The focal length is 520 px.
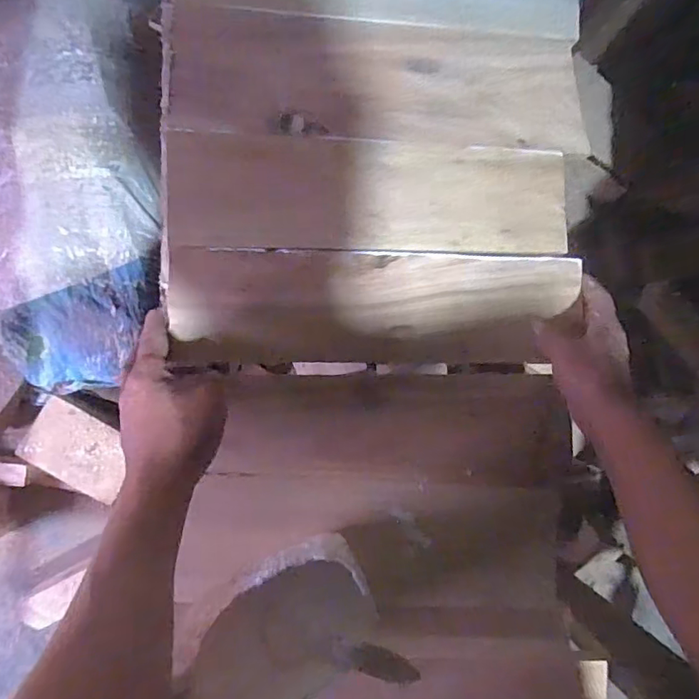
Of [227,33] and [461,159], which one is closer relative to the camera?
[227,33]

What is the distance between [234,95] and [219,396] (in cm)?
28.2

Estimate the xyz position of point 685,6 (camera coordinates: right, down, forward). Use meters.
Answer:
(0.507, -0.518, 0.788)

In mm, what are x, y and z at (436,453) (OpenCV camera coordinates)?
(86, 102, 515)

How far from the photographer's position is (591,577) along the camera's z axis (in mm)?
529

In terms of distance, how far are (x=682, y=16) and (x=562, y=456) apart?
0.735 meters

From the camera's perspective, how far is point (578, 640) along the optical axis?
52.5 cm

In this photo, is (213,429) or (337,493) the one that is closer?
(213,429)

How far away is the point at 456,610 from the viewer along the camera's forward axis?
1.742 ft

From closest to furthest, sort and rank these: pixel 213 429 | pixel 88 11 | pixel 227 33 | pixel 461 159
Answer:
pixel 213 429 < pixel 227 33 < pixel 461 159 < pixel 88 11

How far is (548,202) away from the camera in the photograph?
0.532 meters

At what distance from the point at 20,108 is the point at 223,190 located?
1.961ft

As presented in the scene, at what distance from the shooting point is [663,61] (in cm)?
84.1

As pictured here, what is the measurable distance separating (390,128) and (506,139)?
12.1 cm

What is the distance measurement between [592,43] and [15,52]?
0.979 m

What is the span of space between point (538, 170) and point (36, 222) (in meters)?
0.758

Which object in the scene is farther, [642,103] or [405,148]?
[642,103]

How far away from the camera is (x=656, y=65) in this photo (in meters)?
0.851

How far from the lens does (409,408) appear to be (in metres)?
0.509

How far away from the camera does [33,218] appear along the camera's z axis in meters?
0.839

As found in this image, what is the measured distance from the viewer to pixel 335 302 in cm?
50.8

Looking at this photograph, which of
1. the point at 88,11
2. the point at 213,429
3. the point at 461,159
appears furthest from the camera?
the point at 88,11

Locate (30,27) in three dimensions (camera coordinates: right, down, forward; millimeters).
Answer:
(-527, -531, 862)
